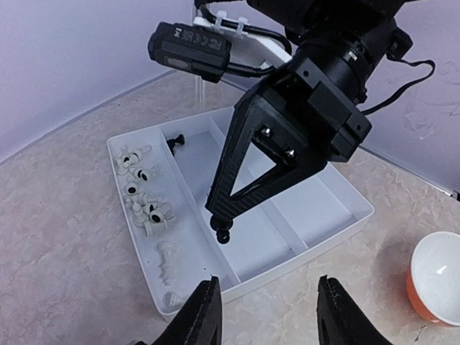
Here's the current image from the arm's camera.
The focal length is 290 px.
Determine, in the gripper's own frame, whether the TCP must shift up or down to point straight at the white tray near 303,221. down
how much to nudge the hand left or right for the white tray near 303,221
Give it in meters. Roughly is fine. 0.05 m to the right
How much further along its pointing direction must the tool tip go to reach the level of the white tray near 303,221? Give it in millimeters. 214 mm
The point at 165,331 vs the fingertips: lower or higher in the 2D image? lower
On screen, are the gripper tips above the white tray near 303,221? no
